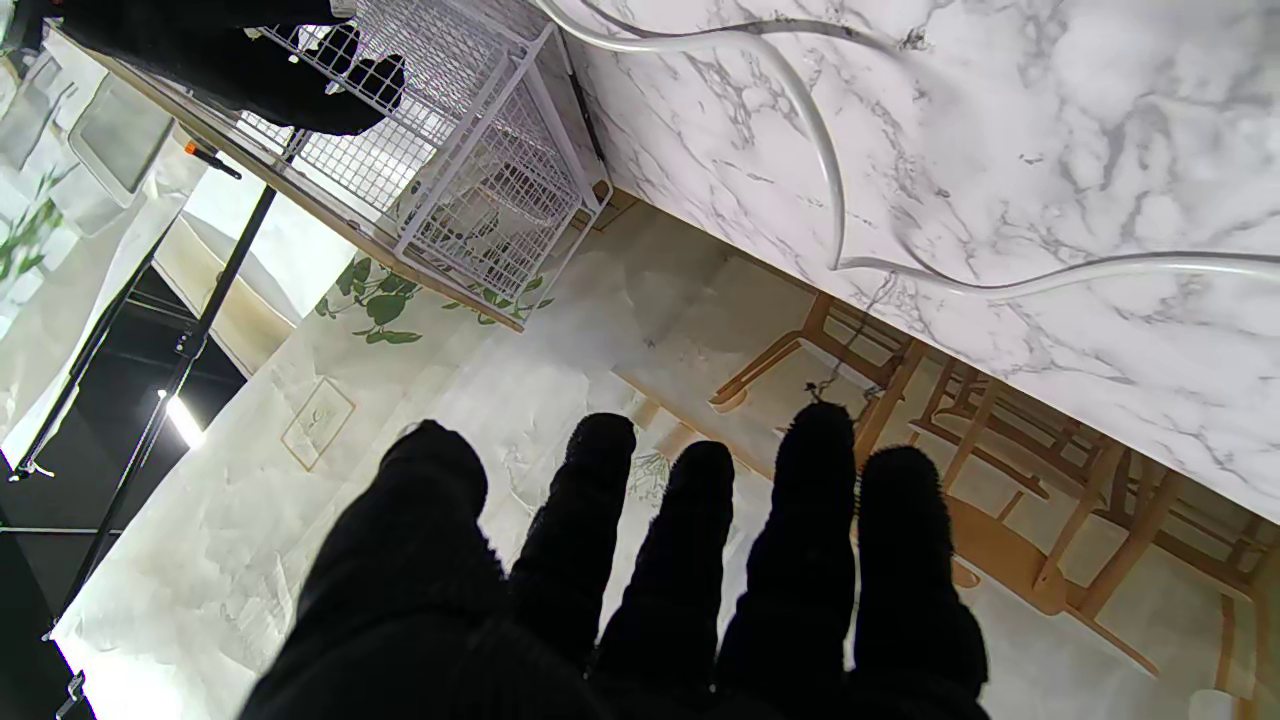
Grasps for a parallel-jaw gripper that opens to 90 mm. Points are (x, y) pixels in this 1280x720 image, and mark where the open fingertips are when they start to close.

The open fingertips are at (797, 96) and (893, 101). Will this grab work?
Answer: Yes

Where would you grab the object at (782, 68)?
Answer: [[788, 136], [880, 141]]

